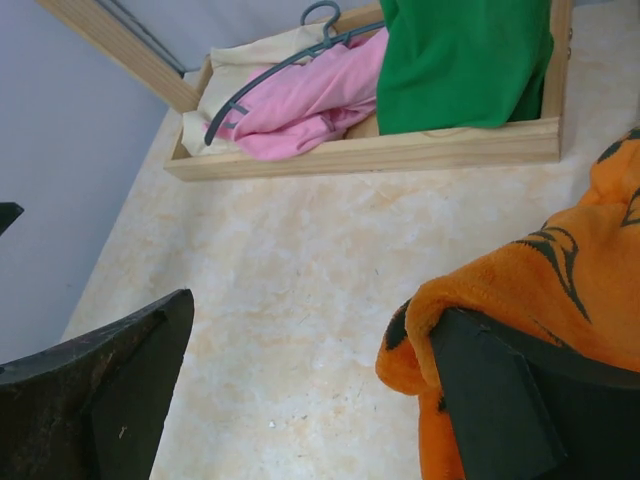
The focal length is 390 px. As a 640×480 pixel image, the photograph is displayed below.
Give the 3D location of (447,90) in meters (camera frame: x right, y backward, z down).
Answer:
(0.129, -0.393, -0.154)

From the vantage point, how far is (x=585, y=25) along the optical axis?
1.360 feet

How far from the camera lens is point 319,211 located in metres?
0.509

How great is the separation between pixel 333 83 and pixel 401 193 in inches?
5.89

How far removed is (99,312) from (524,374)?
2.454 feet

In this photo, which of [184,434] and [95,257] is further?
[95,257]

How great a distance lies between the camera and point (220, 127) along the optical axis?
1.778ft

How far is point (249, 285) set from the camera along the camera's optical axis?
0.525 meters

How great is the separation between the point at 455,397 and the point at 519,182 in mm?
333

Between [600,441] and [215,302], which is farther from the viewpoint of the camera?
[215,302]

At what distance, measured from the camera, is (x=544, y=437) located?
2.93 inches

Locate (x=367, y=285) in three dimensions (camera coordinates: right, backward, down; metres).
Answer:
(0.053, -0.436, 0.047)

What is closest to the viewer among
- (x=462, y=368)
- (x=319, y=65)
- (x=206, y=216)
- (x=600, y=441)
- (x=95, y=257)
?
(x=600, y=441)

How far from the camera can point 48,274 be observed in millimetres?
717

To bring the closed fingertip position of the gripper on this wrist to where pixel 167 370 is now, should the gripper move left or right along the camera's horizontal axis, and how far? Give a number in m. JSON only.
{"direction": "left", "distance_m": 0.045}

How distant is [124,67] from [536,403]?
0.649m

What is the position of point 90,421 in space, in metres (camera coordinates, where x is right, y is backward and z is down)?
(-0.048, -0.081, 0.037)

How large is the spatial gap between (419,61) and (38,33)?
2.170 ft

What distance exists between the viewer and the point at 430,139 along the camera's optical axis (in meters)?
0.402

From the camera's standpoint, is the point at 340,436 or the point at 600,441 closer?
the point at 600,441

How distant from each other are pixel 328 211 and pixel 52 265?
559mm

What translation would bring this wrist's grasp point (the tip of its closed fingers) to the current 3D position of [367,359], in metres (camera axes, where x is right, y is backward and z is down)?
(0.053, -0.257, 0.100)

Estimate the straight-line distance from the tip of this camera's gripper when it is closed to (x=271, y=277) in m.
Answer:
0.367

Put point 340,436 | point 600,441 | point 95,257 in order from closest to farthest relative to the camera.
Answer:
point 600,441 → point 340,436 → point 95,257

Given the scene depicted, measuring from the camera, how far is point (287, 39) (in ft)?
1.826

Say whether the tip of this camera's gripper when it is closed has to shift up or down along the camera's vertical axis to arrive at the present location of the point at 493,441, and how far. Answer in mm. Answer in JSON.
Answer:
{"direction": "down", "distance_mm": 29}

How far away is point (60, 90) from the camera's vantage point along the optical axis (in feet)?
2.281
